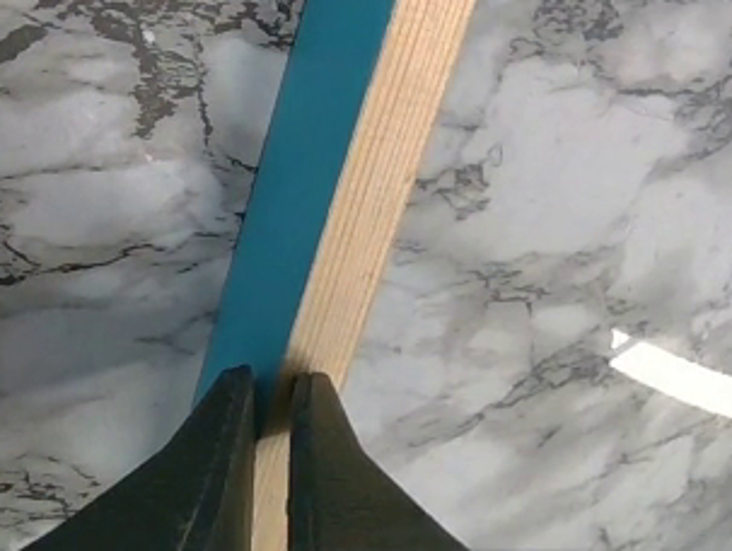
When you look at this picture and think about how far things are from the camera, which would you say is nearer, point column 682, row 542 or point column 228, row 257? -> point column 228, row 257
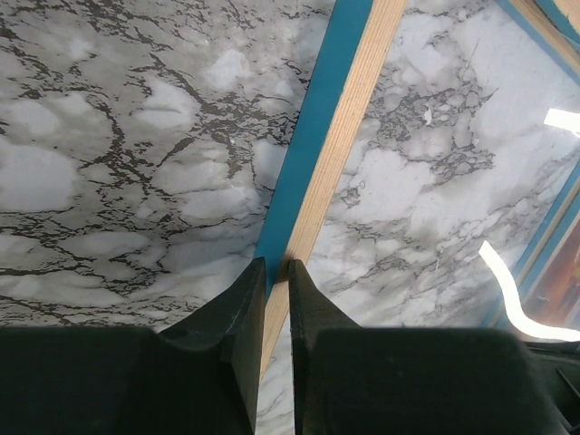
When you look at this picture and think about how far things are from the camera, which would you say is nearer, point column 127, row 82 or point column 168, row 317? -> point column 127, row 82
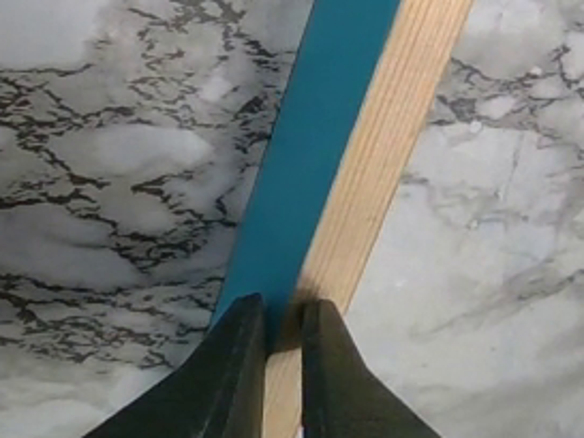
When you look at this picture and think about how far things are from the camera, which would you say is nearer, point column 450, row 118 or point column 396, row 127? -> point column 396, row 127
